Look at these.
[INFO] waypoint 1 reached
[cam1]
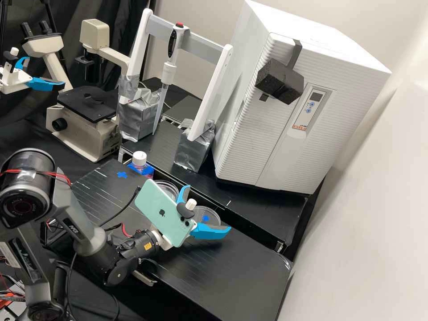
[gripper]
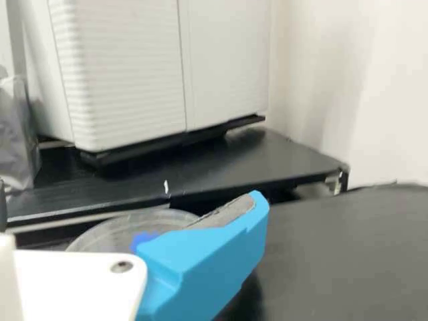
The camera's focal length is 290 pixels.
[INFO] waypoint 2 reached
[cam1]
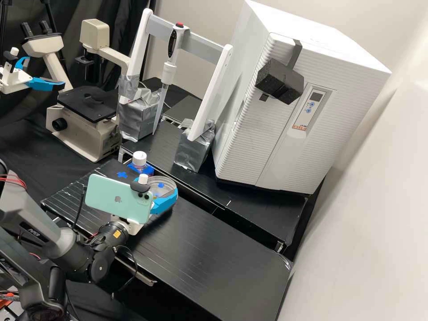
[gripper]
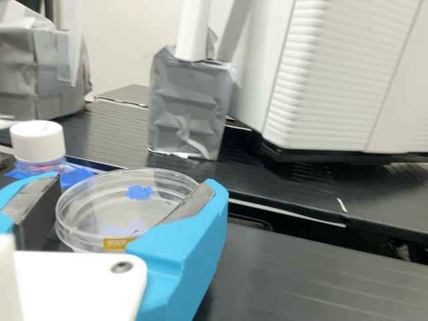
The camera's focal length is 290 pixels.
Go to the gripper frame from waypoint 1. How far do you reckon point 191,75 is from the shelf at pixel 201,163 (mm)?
113 millimeters
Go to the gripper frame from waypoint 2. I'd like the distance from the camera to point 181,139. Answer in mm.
356 millimeters
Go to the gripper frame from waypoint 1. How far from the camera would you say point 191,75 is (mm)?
368 millimeters
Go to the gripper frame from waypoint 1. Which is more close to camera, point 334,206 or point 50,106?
point 334,206
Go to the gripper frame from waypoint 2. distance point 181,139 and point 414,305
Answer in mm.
267 millimeters
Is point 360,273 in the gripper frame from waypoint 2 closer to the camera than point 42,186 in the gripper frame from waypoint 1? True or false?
true
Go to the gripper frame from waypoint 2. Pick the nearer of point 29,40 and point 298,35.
point 298,35
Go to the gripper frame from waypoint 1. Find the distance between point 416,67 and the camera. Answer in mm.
301 millimeters
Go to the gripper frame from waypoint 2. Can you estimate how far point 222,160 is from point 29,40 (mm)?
267 millimeters
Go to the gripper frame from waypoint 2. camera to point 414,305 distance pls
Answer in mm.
179 millimeters
